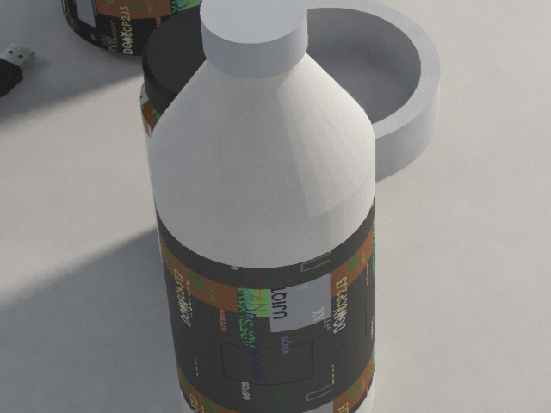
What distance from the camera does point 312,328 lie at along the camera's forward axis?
52.0 centimetres

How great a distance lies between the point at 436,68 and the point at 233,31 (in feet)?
0.743

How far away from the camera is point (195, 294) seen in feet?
1.694

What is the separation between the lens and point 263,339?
1.704 ft

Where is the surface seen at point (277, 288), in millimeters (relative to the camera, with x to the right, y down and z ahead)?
(1, 25, 502)

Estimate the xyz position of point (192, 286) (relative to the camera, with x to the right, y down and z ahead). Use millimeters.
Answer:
(-26, 25, 515)

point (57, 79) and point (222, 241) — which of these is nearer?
point (222, 241)

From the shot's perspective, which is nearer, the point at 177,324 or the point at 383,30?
the point at 177,324

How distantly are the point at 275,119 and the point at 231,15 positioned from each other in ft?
0.106

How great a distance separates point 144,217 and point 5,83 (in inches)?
3.80

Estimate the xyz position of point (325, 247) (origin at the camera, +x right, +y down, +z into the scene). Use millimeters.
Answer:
(15, 12, 497)

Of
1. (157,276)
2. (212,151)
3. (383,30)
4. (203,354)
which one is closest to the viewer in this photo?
(212,151)

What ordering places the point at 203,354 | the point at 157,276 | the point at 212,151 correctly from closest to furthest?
the point at 212,151
the point at 203,354
the point at 157,276

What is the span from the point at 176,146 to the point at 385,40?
0.233 meters

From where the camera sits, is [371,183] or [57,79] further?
[57,79]

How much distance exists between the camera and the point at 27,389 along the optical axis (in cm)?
60.0

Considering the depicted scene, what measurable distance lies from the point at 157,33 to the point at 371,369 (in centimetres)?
13.7

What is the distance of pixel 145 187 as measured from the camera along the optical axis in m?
0.668

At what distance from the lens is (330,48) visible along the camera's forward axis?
0.719 meters

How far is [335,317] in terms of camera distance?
1.715 feet

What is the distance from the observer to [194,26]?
0.576m

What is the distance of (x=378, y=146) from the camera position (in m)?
0.651

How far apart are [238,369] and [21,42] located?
255 mm
